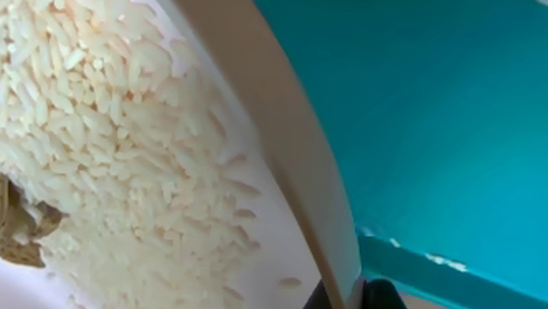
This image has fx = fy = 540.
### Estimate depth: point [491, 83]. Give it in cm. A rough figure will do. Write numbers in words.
Twenty-two centimetres

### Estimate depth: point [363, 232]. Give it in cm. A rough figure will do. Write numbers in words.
Thirty centimetres

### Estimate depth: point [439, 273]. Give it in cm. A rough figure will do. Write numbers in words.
Twenty-eight centimetres

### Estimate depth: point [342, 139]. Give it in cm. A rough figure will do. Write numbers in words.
Twenty-seven centimetres

